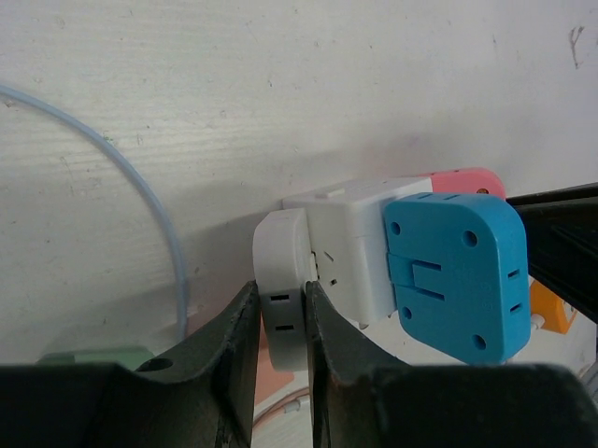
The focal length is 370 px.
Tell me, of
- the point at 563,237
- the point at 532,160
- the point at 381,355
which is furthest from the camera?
the point at 532,160

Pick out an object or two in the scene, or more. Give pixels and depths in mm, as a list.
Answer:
- white cube-shaped socket block [350,245]: 159 mm
- white rounded plug [278,245]: 136 mm
- blue square plug [455,275]: 132 mm

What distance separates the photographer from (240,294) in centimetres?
12.7

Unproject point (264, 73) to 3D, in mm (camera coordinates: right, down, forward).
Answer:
(-21, -80, 190)

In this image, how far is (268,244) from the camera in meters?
0.137

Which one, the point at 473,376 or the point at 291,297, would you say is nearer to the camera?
the point at 473,376

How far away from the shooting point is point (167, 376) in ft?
0.201

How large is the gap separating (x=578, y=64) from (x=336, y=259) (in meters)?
0.441

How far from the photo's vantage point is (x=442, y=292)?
13.9 centimetres

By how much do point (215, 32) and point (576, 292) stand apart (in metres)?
0.211

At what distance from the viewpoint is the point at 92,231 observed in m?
0.150

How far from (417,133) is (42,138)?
0.223 m

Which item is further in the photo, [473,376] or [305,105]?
[305,105]

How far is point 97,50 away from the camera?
0.146m

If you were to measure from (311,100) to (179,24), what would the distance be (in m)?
0.077

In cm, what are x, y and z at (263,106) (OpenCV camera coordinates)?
(-2.2, -6.3, 19.1)

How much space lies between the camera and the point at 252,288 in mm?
133

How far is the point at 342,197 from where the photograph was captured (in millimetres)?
169
